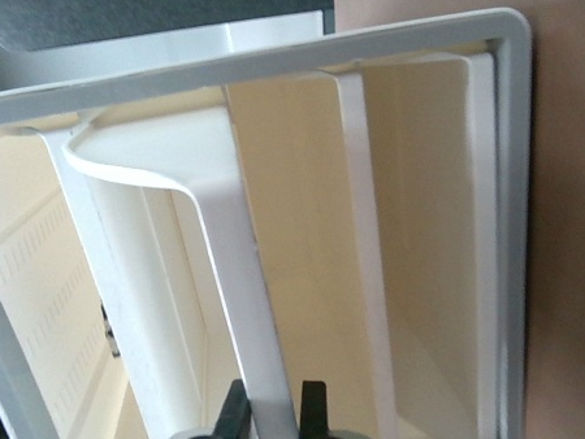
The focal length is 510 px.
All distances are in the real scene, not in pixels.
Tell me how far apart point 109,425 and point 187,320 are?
0.098 metres

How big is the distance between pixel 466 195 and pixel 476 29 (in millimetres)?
91

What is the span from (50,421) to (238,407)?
188mm

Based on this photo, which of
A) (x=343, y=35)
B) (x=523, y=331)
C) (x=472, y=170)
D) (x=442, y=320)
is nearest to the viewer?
(x=343, y=35)

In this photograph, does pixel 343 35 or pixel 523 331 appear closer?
pixel 343 35

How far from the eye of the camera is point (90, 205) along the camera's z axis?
0.235 meters

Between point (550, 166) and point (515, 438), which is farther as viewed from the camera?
point (515, 438)

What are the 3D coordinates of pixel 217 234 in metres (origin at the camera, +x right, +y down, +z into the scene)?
(-0.020, 0.004, 0.136)

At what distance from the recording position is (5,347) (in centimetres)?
25.5

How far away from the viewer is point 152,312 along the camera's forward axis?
0.904ft

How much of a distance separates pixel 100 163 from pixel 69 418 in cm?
20.8

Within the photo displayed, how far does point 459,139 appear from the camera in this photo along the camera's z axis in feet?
0.901

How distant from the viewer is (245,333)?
14.0cm

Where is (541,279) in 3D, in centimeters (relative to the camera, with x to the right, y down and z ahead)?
(13.3, 3.2, 26.2)

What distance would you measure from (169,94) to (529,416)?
27.6 centimetres

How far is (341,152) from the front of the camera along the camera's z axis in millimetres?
263

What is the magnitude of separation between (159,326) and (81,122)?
11.8cm

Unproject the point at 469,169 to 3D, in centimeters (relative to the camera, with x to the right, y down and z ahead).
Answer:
(9.5, -2.7, 26.7)

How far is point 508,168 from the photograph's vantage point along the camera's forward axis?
254mm

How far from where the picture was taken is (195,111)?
218mm

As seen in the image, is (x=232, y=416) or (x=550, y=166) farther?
(x=550, y=166)

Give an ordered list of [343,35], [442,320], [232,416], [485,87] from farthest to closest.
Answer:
[442,320], [485,87], [343,35], [232,416]

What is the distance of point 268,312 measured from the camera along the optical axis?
0.140 metres
